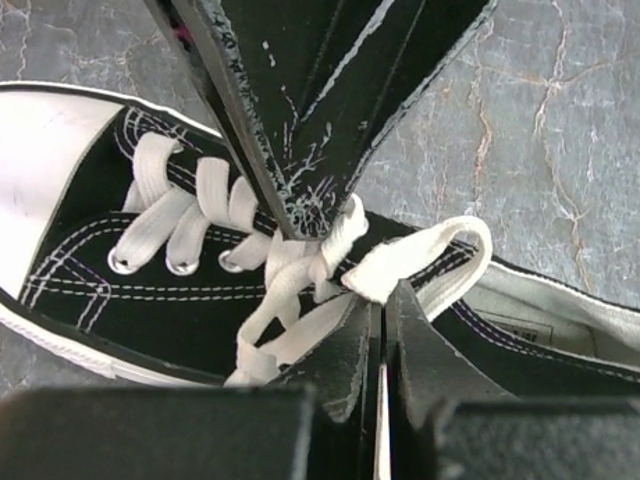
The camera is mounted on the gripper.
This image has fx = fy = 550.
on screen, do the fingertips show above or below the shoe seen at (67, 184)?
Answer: below
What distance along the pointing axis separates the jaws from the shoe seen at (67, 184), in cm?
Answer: roughly 3.5 centimetres
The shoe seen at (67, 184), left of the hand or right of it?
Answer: left
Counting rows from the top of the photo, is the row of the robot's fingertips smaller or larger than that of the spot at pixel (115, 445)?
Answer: smaller
